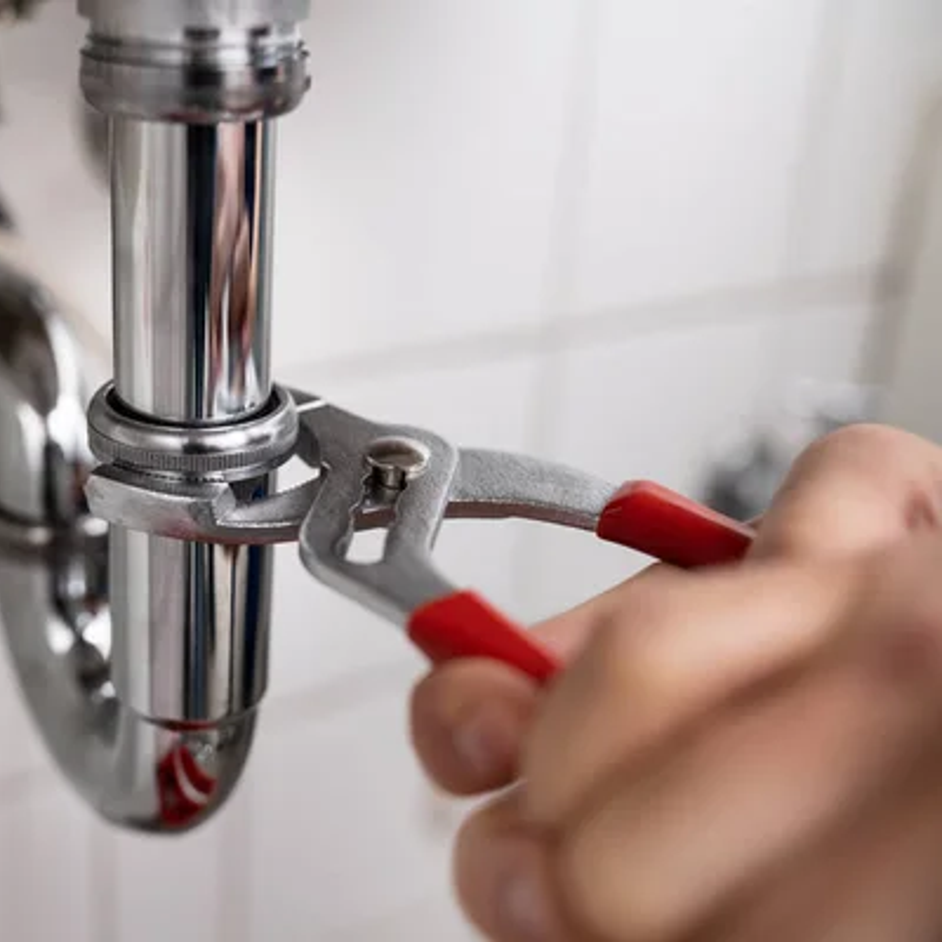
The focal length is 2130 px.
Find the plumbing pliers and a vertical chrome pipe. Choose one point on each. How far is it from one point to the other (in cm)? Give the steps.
Plumbing pliers: pixel (413, 523), depth: about 40.6 cm
Vertical chrome pipe: pixel (191, 382), depth: about 42.7 cm
Gap in the image plane: about 5.1 cm
Depth gap = 42.7 - 40.6 = 2.1 cm
Straight-line distance = sqrt(gap in the image plane^2 + depth gap^2) = sqrt(5.1^2 + 2.1^2) = 5.5 cm
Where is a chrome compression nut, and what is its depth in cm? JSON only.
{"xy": [194, 441], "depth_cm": 42.5}
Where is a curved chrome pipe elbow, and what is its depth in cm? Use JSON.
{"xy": [36, 507], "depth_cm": 53.7}
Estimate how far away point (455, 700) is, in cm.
35.4
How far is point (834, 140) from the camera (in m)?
0.79
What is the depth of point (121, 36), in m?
0.41
